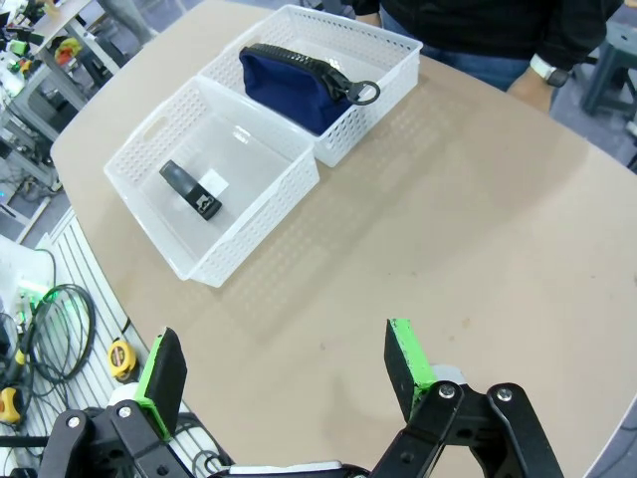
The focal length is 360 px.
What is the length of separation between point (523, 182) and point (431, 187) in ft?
0.380

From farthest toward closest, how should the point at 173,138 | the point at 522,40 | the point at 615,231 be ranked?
1. the point at 173,138
2. the point at 522,40
3. the point at 615,231

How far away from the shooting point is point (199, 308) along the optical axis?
45.3 cm

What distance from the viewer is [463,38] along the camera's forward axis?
46.8 centimetres

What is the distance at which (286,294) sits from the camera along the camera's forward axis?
1.401 feet

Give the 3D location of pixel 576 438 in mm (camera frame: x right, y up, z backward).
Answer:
(268, -191, -260)

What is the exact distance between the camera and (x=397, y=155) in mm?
451

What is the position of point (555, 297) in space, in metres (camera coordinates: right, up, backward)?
(0.263, -0.051, -0.330)

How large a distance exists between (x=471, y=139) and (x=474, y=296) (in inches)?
8.08

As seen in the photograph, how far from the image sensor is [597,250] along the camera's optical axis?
325 millimetres

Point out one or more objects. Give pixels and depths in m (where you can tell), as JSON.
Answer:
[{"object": "small black stapler", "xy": [191, 190], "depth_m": 0.479}, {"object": "dark navy zip pouch", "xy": [294, 84]}]

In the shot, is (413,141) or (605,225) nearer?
(605,225)

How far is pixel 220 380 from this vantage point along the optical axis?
0.408 metres

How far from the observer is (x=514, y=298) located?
34.5 cm

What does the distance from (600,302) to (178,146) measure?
2.101 ft

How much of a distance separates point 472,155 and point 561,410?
31.8cm

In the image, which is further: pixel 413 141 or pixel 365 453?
pixel 413 141

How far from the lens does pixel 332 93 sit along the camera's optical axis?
0.414 meters
